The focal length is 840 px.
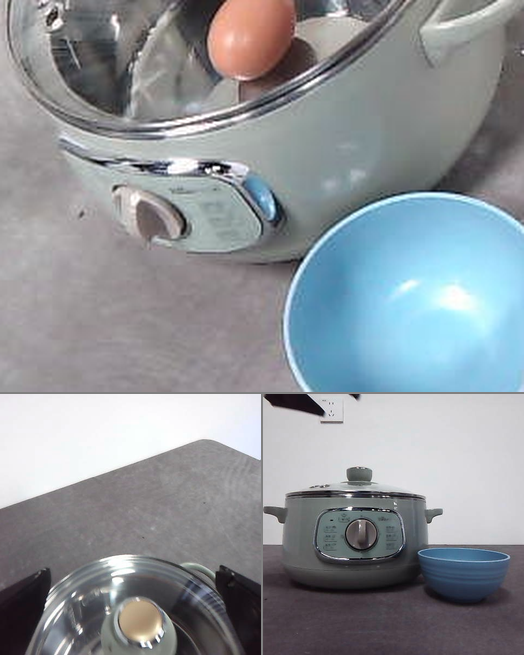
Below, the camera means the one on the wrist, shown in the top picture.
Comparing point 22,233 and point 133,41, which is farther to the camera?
point 22,233

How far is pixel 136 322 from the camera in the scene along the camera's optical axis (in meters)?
0.48

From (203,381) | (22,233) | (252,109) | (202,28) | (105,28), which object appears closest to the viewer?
(252,109)

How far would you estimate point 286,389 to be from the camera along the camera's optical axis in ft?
1.40

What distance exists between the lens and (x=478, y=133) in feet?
1.54

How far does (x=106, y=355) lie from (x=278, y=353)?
4.15 inches

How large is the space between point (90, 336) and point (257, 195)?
0.17 m

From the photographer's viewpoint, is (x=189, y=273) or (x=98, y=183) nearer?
(x=98, y=183)

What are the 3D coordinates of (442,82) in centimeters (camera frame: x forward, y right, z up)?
(38.8, 8.2, 5.1)

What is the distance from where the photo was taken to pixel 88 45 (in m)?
0.47

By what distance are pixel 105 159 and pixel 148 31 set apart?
132 millimetres

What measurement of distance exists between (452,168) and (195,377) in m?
0.18

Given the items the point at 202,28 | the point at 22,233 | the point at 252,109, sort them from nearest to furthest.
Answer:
the point at 252,109 < the point at 202,28 < the point at 22,233

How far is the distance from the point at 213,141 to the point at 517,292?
0.502 feet

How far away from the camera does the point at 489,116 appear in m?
0.47

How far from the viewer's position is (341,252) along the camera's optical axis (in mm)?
404

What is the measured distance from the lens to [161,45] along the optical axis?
19.98 inches

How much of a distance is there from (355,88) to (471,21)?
0.177 feet

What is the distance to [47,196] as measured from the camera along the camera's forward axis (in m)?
0.56

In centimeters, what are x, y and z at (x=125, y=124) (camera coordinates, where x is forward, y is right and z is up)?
(37.9, -6.1, 3.2)

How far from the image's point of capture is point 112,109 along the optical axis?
0.46 metres

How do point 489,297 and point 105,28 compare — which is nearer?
point 489,297

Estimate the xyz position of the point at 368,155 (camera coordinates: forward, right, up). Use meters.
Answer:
(0.386, 0.048, 0.018)
